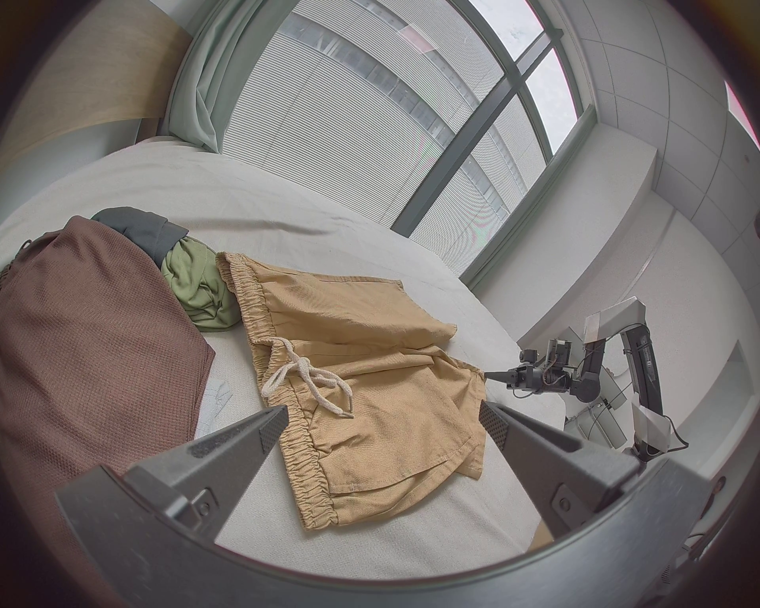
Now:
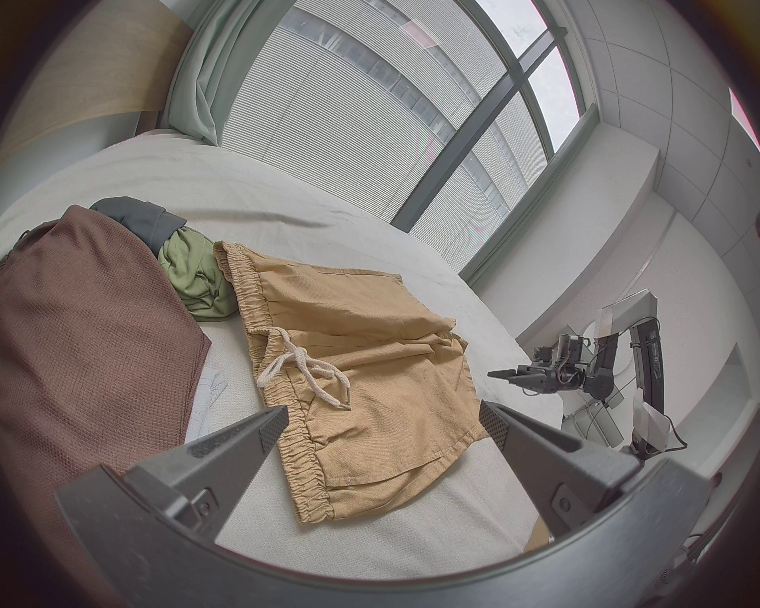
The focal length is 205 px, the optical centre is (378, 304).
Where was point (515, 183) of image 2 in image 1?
[514, 185]
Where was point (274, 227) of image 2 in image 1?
[276, 235]
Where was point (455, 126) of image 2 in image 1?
[454, 130]
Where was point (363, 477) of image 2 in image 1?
[367, 483]
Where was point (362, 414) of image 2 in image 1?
[365, 421]
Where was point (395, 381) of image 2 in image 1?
[397, 388]
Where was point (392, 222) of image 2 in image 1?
[392, 227]
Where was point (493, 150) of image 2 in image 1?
[492, 152]
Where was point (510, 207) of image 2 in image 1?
[510, 209]
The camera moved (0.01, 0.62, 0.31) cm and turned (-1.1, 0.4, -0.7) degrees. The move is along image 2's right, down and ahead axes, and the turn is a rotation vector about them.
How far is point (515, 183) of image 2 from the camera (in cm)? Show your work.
Same point in image 1: (514, 185)
Lens distortion: too large to triangulate
Depth: about 152.5 cm
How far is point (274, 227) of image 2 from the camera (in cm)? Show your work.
Same point in image 1: (276, 235)
Lens distortion: too large to triangulate
Depth: about 40.5 cm
